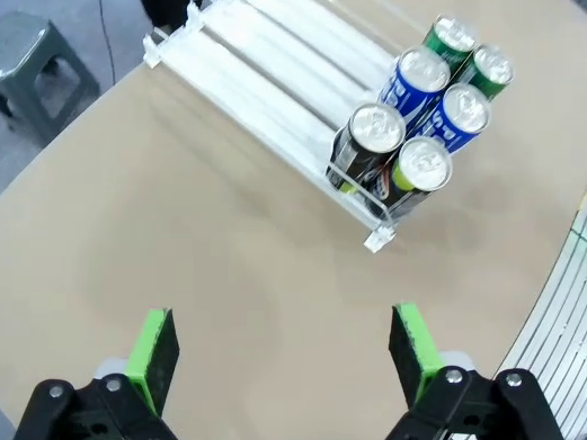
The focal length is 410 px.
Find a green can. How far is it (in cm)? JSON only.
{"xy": [487, 71], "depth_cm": 37.2}
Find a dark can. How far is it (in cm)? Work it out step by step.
Pixel: (374, 133)
Opposite edges: (347, 122), (389, 158)
Apparent size = sqrt((389 - 347)^2 + (158 - 122)^2) = 55 px
Physical size ≈ 4.9 cm
Distance = focal length * physical size / apparent size = 410 * 4.9 / 55 = 36.5 cm
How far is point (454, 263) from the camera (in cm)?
45.4
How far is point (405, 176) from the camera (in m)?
0.346
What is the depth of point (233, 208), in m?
0.449
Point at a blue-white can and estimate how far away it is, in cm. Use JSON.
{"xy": [419, 80], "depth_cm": 35.8}
